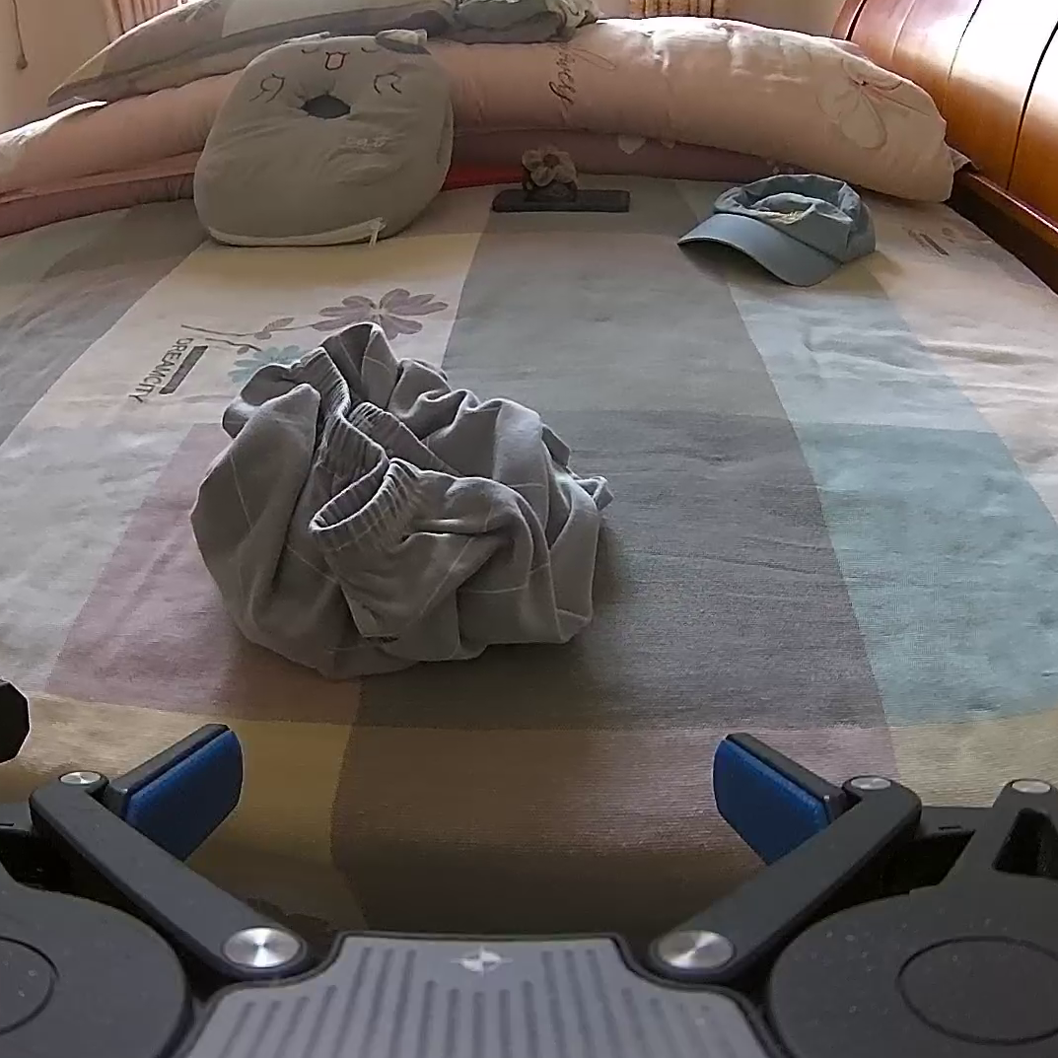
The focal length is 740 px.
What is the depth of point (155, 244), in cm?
80.4
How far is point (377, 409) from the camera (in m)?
0.324
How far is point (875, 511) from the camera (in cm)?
38.7
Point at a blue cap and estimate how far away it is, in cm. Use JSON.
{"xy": [799, 224], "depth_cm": 63.9}
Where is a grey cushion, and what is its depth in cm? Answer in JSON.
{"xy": [327, 144], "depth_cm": 72.1}
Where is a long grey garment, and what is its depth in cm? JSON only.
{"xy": [383, 518], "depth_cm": 28.0}
